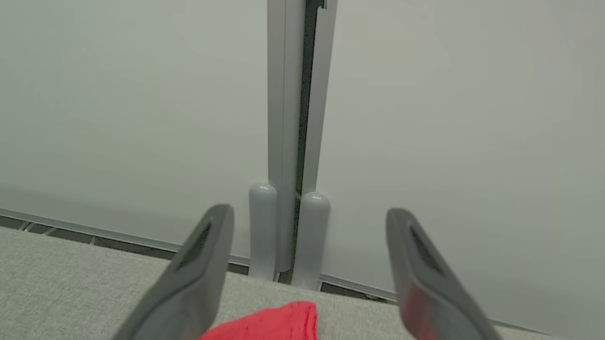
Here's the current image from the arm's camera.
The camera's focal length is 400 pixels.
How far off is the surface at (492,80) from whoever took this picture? 37.6 cm, roughly.
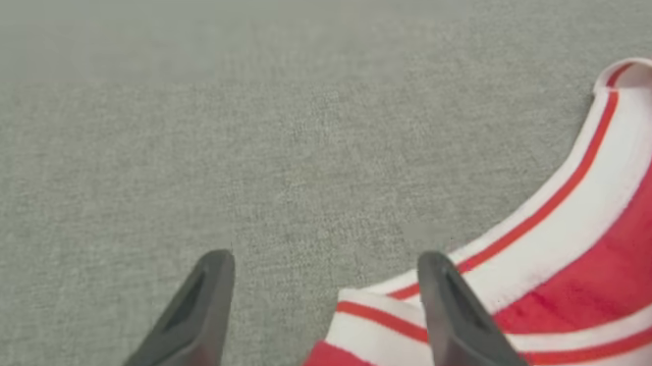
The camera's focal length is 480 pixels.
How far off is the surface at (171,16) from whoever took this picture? 27.0 cm, roughly.
